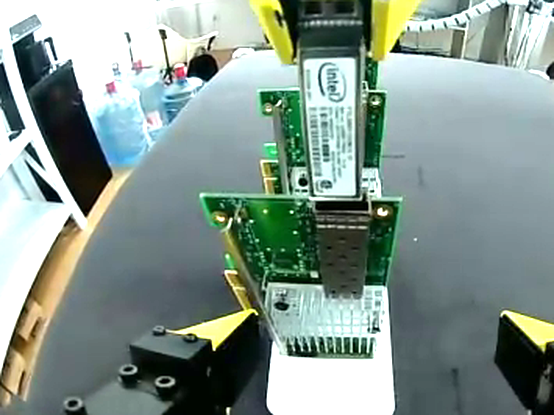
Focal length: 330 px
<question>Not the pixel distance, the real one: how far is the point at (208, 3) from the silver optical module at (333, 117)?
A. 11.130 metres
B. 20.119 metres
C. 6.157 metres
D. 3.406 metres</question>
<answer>D</answer>
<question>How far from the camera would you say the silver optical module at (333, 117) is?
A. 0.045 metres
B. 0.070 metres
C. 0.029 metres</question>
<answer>B</answer>
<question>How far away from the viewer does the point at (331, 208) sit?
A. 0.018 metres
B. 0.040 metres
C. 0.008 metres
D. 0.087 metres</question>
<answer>D</answer>
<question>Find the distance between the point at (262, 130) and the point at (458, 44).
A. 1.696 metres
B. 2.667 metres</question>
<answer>B</answer>
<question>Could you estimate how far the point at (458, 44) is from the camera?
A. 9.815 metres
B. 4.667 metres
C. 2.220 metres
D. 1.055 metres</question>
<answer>C</answer>
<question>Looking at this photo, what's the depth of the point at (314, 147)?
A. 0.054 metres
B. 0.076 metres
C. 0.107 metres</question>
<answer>B</answer>
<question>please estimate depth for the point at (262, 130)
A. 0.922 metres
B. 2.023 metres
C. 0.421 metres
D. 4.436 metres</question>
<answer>C</answer>
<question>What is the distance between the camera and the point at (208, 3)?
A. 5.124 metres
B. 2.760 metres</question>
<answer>B</answer>
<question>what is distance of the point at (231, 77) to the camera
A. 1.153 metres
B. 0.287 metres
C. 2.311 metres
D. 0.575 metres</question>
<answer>D</answer>
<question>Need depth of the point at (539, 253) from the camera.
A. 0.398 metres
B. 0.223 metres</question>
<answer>B</answer>
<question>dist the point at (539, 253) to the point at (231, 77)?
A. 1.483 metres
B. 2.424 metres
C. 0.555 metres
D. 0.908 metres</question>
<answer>C</answer>
